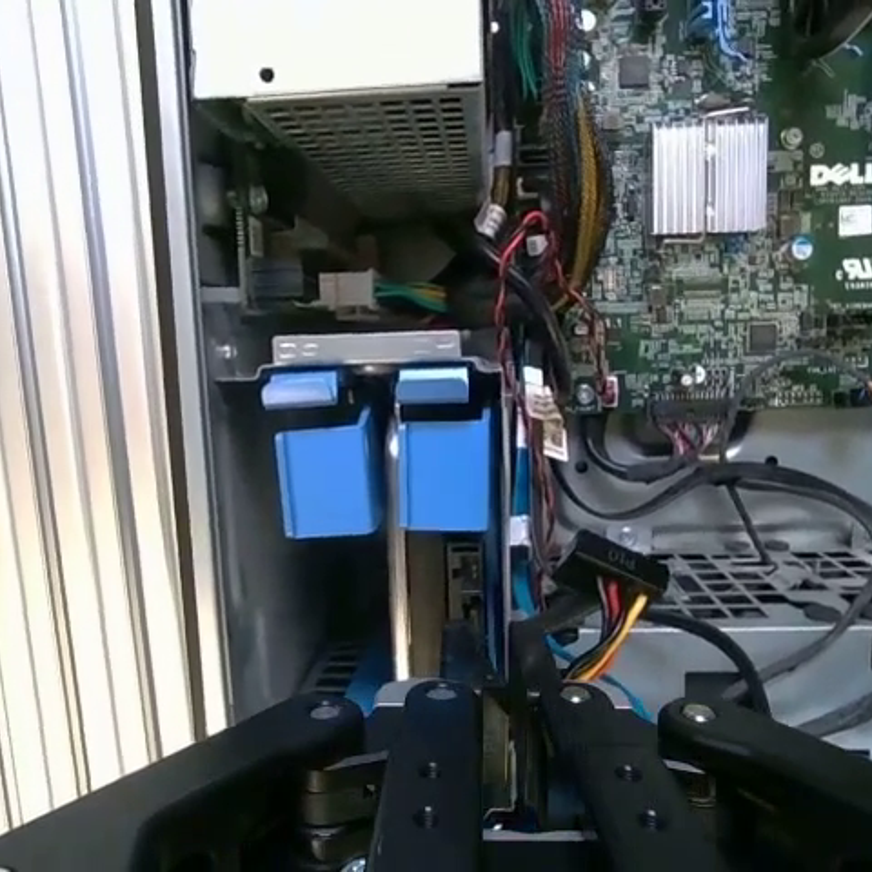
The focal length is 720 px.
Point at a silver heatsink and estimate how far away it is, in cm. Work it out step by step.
Position in the image: (707, 158)
Edge pixels: (709, 117), (709, 233)
Size in the image = 233 − 117 = 116 px
True size ≈ 4.4 cm
Depth = focal length × true size ÷ size in the image = 720 × 4.4 ÷ 116 = 27.3 cm
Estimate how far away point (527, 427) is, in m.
0.253
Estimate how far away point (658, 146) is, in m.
0.281
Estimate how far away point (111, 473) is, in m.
0.346
